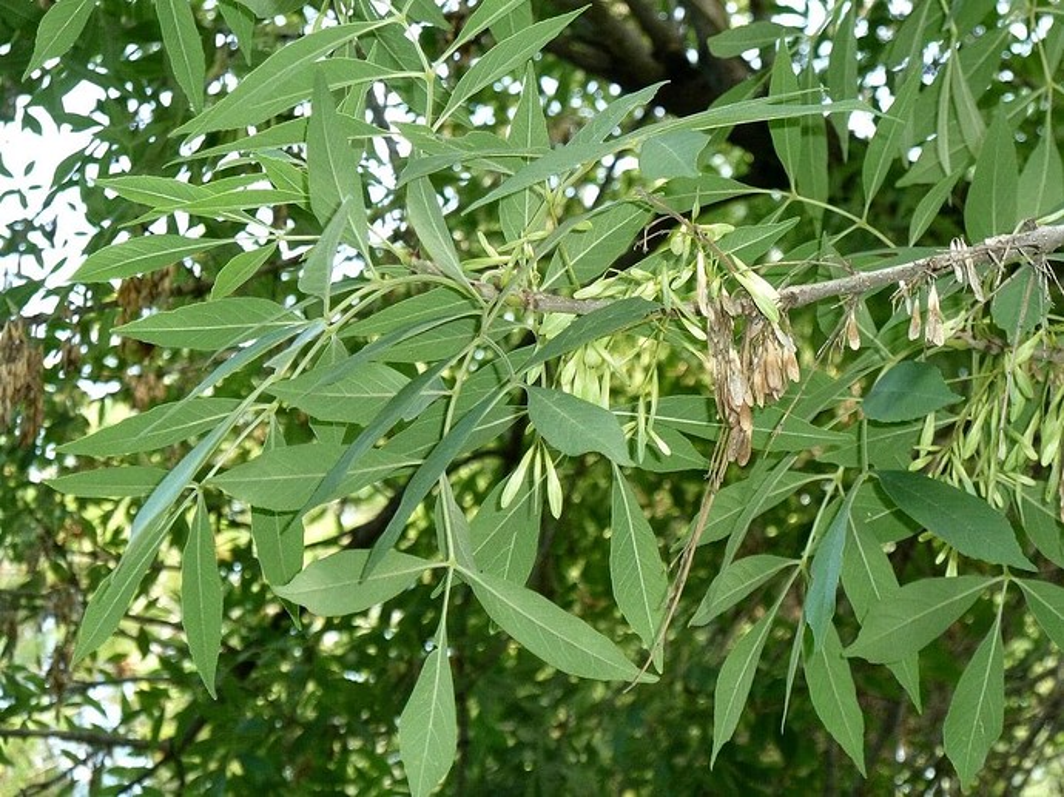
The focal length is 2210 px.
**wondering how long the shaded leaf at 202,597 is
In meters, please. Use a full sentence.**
Lengthwise, the shaded leaf at 202,597 comes in at around 0.089 m.

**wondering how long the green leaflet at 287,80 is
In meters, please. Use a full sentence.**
Lengthwise, the green leaflet at 287,80 comes in at around 0.095 m.

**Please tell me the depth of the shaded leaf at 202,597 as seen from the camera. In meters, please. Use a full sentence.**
Looking through the camera, the shaded leaf at 202,597 is about 0.981 m away.

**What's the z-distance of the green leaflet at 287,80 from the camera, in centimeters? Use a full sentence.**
From the lens, the green leaflet at 287,80 is about 87.5 cm away.

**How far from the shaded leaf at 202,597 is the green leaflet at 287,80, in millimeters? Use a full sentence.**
A string stretched from the green leaflet at 287,80 to the shaded leaf at 202,597 would measure 244 mm.

